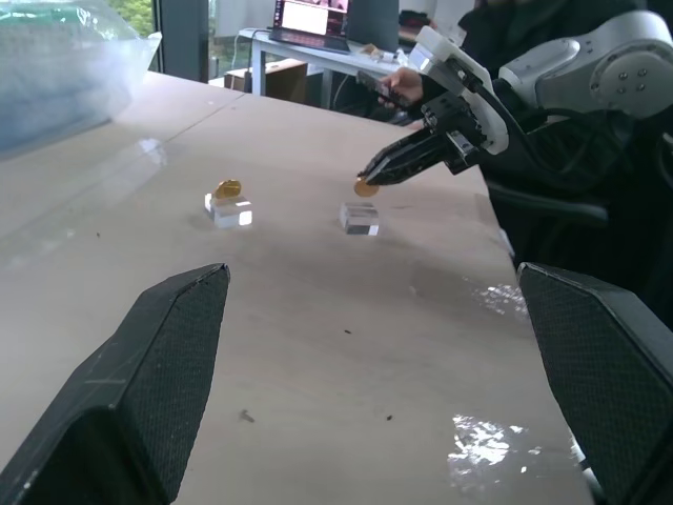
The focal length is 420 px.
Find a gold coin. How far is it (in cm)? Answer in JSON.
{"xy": [229, 188], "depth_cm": 34.7}
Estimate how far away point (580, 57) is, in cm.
31.2
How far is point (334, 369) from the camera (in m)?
0.235
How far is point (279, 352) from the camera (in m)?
0.239
